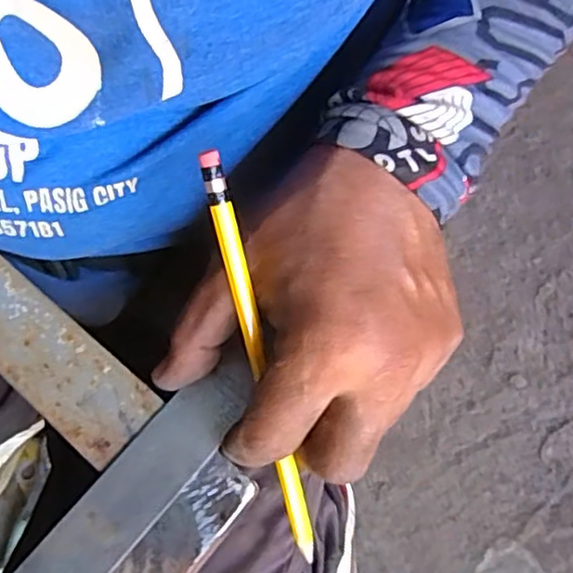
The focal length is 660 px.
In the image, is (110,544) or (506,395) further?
(506,395)

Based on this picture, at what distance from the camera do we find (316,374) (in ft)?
0.72

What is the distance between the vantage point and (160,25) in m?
0.18

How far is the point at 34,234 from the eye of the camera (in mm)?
269

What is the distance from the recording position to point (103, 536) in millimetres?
254

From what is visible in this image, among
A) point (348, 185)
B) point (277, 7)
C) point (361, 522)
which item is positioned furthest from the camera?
point (361, 522)

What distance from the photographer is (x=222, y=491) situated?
26.2 cm

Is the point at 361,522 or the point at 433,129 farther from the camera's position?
the point at 361,522

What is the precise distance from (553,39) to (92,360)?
9.09 inches

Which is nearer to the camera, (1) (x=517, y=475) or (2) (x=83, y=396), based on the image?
(2) (x=83, y=396)

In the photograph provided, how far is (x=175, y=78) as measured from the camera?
203mm

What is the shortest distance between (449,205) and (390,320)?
60 millimetres

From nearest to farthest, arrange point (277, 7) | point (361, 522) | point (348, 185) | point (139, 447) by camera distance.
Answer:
1. point (277, 7)
2. point (348, 185)
3. point (139, 447)
4. point (361, 522)

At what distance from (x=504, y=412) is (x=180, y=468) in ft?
1.87

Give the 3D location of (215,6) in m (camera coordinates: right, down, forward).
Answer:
(-0.020, -0.079, 0.182)

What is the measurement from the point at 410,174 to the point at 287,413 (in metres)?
0.10

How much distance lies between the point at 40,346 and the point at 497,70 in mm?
219

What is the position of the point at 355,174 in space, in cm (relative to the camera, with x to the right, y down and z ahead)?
(2.4, -4.1, 23.8)

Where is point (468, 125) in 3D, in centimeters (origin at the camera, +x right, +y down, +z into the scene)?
(6.8, -6.1, 25.1)

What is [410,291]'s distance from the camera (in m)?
0.24

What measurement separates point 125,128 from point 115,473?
136 mm

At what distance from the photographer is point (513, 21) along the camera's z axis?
0.25m

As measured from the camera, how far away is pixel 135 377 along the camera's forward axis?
0.28 metres
